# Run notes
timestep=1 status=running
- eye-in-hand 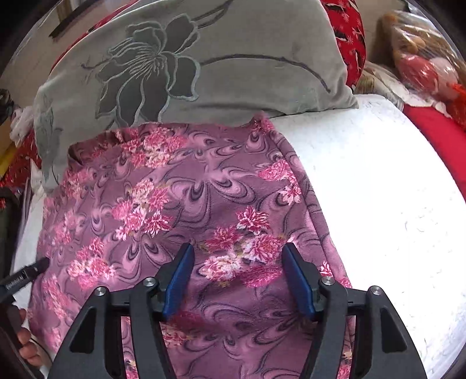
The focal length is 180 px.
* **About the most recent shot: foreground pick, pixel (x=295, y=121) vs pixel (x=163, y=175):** pixel (x=163, y=175)
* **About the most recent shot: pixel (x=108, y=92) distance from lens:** 18 centimeters
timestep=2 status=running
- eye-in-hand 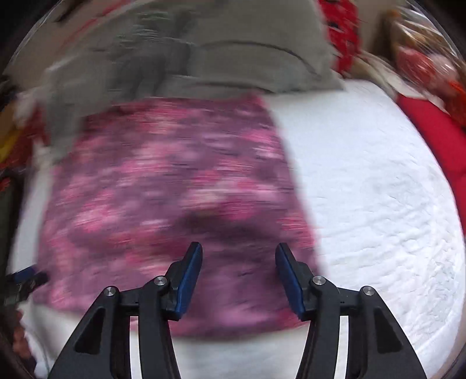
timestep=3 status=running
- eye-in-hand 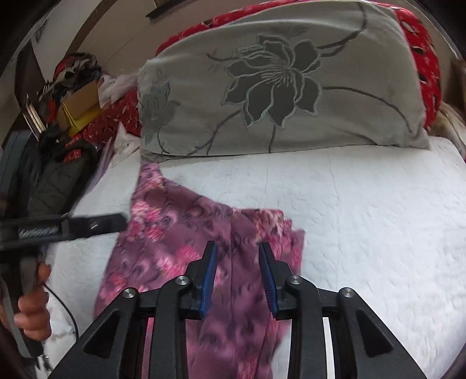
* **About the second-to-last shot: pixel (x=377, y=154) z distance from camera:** 18 centimeters
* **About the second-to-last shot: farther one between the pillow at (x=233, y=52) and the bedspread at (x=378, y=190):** the pillow
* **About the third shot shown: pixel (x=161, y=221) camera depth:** 18 centimeters
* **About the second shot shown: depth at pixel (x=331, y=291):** 7 centimeters
